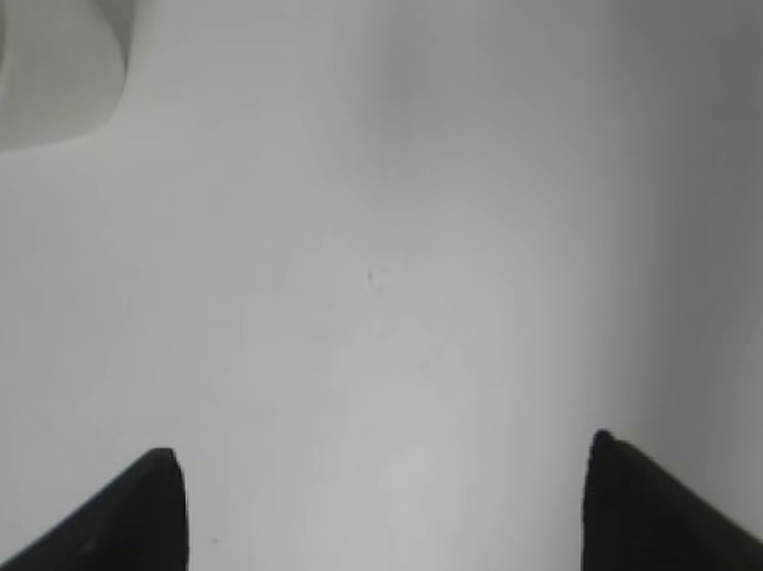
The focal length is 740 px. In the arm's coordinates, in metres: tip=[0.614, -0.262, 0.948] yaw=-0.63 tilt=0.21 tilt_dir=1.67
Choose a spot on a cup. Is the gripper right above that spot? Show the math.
Cup: at (0, 75)
Going straight down, the gripper lands at: (436, 297)
Error right in the picture ≈ -0.107 m
Error up in the picture ≈ 0.070 m
Picture right, in the arm's axes = (cos(yaw), sin(yaw)) = (cos(-0.63), sin(-0.63)) = (0.808, -0.589)
Picture up, in the arm's axes = (-sin(yaw), cos(yaw)) = (0.589, 0.808)
Move = error right · picture right + error up · picture up = -0.107 · (0.808, -0.589) + 0.070 · (0.589, 0.808) = (-0.045, 0.120) m
Target = tip + move = (0.614, -0.262) + (-0.045, 0.120) = (0.569, -0.142) m
Length of the move = √((-0.045)² + 0.120²) = 0.128 m
Lined up (within 0.02 m)? 0.128 ≥ 0.02, so no
